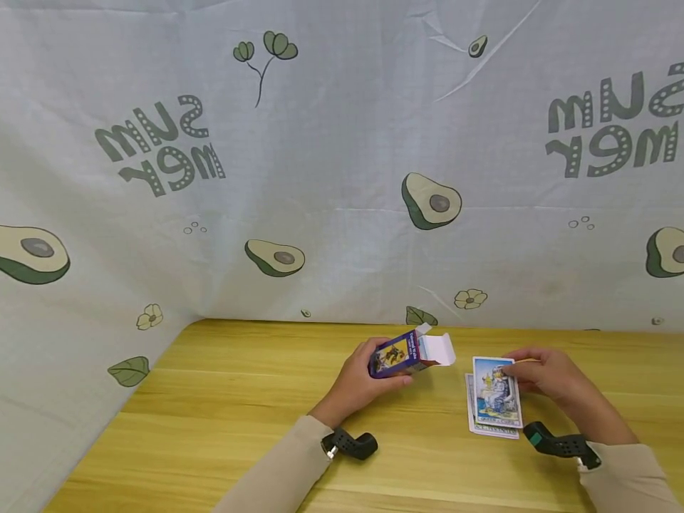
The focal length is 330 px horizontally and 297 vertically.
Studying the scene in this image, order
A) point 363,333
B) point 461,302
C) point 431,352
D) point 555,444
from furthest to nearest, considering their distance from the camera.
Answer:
1. point 363,333
2. point 461,302
3. point 431,352
4. point 555,444

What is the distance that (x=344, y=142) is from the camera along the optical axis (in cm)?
45.6

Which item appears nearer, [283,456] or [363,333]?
[283,456]

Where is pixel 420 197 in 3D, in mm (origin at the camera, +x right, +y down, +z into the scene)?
(114, -96, 482)

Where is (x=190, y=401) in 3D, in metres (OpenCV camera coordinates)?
(-0.240, 0.256, 0.536)

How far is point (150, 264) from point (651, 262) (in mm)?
784

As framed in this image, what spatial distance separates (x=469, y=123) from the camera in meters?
0.425

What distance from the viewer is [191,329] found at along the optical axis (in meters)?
0.680

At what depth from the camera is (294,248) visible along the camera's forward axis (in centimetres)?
56.3

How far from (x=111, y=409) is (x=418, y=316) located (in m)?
0.534

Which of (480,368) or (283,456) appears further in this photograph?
(480,368)

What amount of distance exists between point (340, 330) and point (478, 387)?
0.902ft

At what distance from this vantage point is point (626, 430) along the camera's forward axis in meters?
0.345

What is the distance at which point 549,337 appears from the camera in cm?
58.4

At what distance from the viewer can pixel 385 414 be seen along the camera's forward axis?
491 millimetres

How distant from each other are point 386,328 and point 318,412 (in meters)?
0.243

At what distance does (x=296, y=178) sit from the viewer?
18.81 inches

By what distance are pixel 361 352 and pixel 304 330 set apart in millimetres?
182

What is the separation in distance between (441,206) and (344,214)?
0.150m

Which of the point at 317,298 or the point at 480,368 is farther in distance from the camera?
the point at 317,298

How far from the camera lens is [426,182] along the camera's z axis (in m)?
0.471

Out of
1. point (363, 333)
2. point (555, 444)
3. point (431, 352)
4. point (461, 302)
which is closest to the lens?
point (555, 444)

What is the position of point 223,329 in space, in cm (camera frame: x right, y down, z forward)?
(-23.8, 16.2, 67.4)
